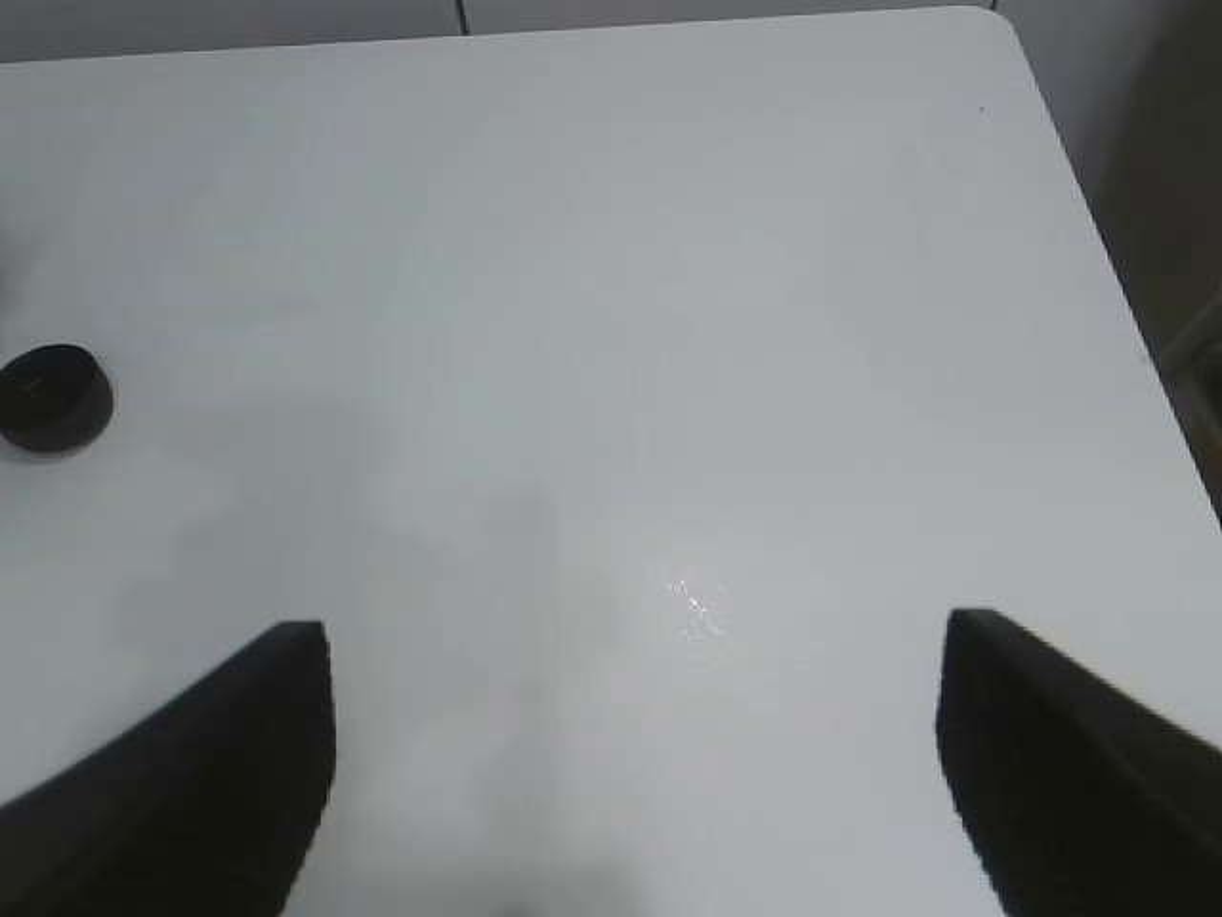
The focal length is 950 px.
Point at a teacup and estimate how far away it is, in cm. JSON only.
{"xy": [52, 400], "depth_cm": 42.2}
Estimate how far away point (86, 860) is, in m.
0.070
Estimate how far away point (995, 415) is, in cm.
43.0
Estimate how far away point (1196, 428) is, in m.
0.655
